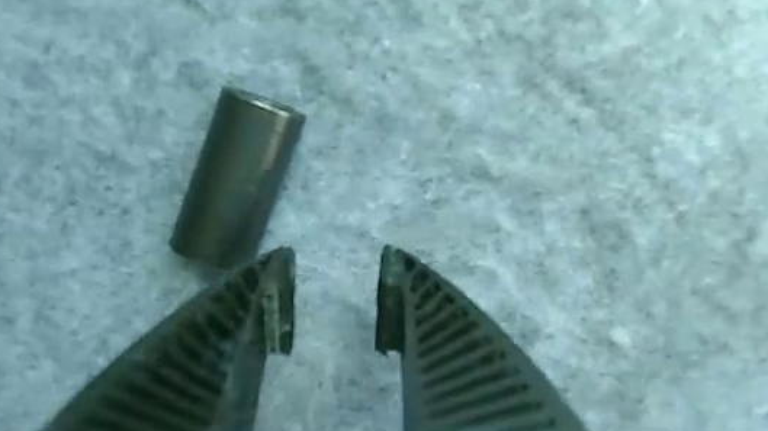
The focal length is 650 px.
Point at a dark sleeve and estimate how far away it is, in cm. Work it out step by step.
Position in the image: (238, 176)
Edges: (208, 265), (265, 99)
Apparent size = √((265 - 208)² + (265 - 99)²) = 176 px
Physical size ≈ 3.5 cm
Distance from the camera = focal length × physical size / apparent size = 650 × 3.5 / 176 = 12.9 cm
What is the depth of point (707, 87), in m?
0.133
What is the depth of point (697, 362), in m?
0.140
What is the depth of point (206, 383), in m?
0.091
